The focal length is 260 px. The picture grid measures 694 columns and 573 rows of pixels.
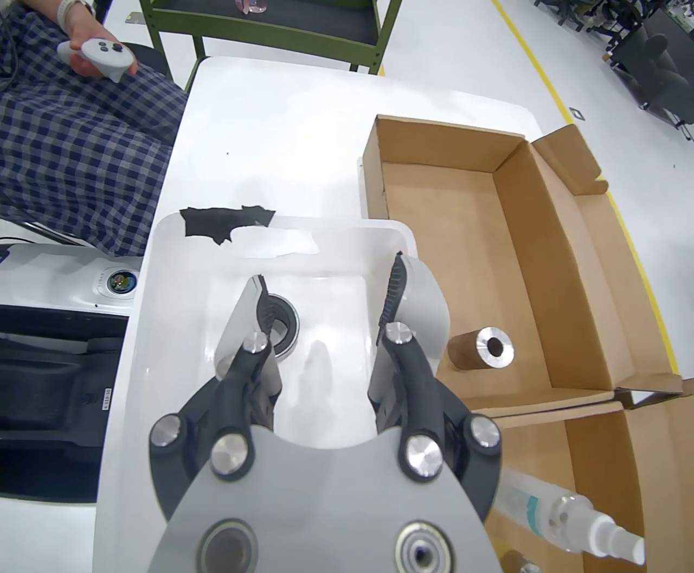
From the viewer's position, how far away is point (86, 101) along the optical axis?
0.365 m

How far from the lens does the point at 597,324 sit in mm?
240

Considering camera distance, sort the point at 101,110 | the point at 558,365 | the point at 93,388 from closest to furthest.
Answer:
the point at 558,365
the point at 101,110
the point at 93,388

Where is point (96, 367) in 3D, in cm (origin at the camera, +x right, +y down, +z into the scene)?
(-48.3, 18.8, 49.2)

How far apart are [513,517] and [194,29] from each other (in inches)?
43.53

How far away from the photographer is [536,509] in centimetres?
16.7

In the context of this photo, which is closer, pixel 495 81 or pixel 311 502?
pixel 311 502

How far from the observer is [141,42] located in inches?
44.94

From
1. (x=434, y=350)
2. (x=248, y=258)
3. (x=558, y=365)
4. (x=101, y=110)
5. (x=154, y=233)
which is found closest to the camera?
(x=434, y=350)

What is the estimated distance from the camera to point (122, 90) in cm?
39.9

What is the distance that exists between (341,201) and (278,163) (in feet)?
0.318

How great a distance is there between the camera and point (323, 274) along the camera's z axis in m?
0.287

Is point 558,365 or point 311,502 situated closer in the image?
point 311,502

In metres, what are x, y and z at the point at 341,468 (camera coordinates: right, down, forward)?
(0.001, 0.042, 0.055)

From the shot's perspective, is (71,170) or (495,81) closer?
(71,170)

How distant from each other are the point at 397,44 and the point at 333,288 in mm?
1891

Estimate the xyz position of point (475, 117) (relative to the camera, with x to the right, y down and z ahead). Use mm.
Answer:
(234, -265, 420)

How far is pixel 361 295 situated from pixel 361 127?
255 millimetres

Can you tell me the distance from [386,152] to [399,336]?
0.312 metres

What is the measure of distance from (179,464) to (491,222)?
397mm

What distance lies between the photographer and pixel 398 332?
0.088 m

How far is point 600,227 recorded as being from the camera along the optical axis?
0.396 m

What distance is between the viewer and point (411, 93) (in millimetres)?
417
